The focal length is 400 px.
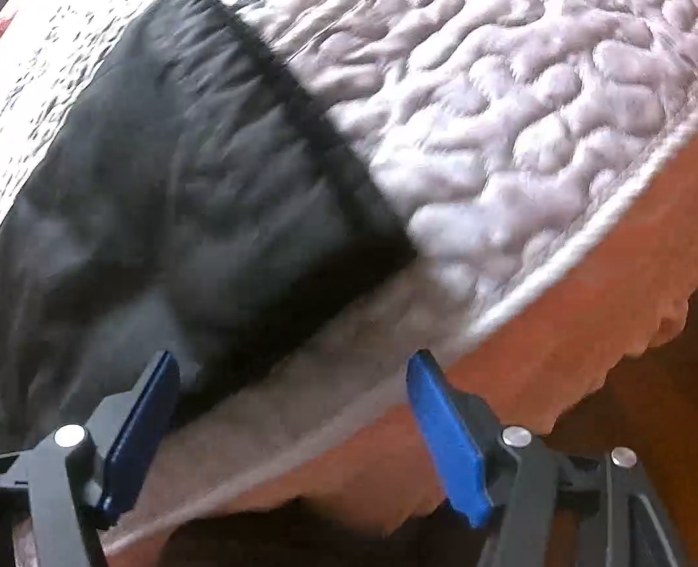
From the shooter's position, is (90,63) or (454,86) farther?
(90,63)

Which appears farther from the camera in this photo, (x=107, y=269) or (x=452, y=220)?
(x=107, y=269)

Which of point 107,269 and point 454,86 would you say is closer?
point 454,86

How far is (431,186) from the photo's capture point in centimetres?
13.3

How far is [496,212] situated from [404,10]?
0.322 feet

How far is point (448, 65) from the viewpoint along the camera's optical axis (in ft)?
0.443

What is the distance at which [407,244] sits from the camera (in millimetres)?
131

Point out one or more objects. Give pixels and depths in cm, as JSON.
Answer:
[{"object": "quilted grey cover", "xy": [520, 76], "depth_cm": 12.4}, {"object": "pants", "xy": [172, 194], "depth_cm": 16.0}]

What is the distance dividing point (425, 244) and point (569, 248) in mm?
50

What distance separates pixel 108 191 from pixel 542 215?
0.197m

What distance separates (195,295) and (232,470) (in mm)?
73

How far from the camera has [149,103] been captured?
17.5 centimetres

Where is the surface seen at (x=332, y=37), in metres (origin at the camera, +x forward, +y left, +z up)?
(0.156, 0.004, 0.109)

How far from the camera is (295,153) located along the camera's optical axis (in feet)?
0.461

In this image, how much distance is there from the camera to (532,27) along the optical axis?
0.402 feet

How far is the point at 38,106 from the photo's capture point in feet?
0.945

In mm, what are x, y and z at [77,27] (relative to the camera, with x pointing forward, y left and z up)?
(295, 285, 278)

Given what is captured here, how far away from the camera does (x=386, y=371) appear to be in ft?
0.433
